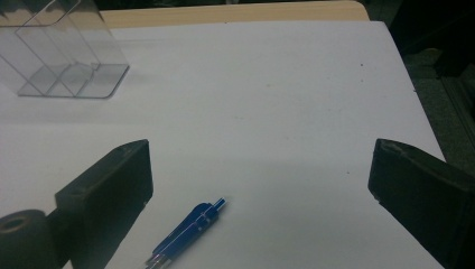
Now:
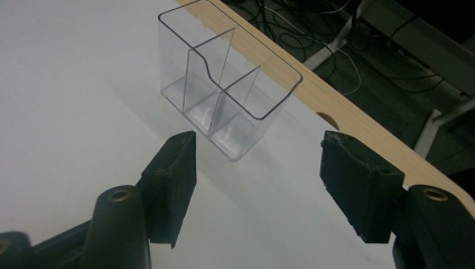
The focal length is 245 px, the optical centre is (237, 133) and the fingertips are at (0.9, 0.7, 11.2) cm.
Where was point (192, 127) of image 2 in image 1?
[61, 100]
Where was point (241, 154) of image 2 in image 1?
[112, 89]
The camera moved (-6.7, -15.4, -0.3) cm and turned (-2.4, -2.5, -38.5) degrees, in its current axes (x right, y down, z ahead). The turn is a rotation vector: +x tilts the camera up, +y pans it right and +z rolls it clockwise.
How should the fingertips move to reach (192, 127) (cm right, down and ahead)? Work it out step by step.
In image 1: (61, 100)
Lens distortion: small
Corrected for the turn = (61, 100) rotated by (2.4, 2.5, 38.5) degrees = (134, -7)
Shift in y = -7 - 127 = -134 px
Pixels from centre = -7 - 133 = -140 px
Depth = (focal length * move down - pixels from centre * move ahead) / shift = (245 * (-15.4) - (-140) * (-0.3)) / (-134) = (-3773 - 42) / (-134) = -3815 / (-134) = 28.5 cm
Right of the camera = (x - centre x) * depth / focal length = (192 - 237) * 28.5 / 245 = -5.2 cm
Down from the camera = (y - centre y) * depth / focal length = (127 - 133) * 28.5 / 245 = -0.7 cm
Offset = (right, down, depth) - fingertips = (-5.2, -0.7, 28.5) - (0.9, 0.7, 11.2) = (-6.1, -1.4, 17.3) cm
Between the fingers? no
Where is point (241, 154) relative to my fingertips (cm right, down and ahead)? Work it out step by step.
In image 1: (112, 89)
Lens distortion: small
Corrected for the turn = (112, 89) rotated by (2.4, 2.5, 38.5) degrees = (180, 15)
Shift in y = 15 - 154 = -139 px
Pixels from centre = 15 - 133 = -118 px
Depth = (focal length * move down - pixels from centre * move ahead) / shift = (245 * (-15.4) - (-118) * (-0.3)) / (-139) = (-3773 - 35.4) / (-139) = -3808.4 / (-139) = 27.4 cm
Right of the camera = (x - centre x) * depth / focal length = (241 - 237) * 27.4 / 245 = 0.4 cm
Down from the camera = (y - centre y) * depth / focal length = (154 - 133) * 27.4 / 245 = 2.3 cm
Offset = (right, down, depth) - fingertips = (0.4, 2.3, 27.4) - (0.9, 0.7, 11.2) = (-0.5, 1.6, 16.2) cm
Between the fingers? no
